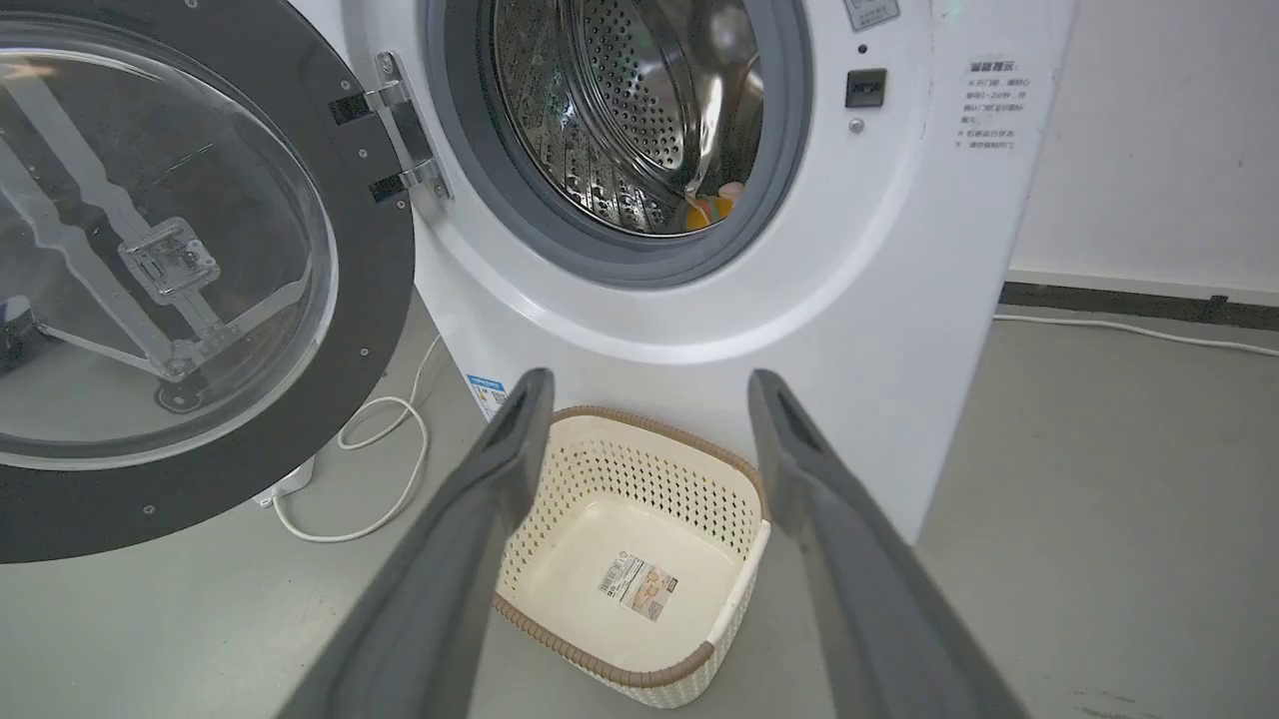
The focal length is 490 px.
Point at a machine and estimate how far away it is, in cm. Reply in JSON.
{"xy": [796, 163], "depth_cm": 34.7}
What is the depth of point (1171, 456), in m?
0.563
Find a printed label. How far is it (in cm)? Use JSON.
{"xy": [637, 582], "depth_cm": 57.0}
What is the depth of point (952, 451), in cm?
63.5
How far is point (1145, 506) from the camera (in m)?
0.527
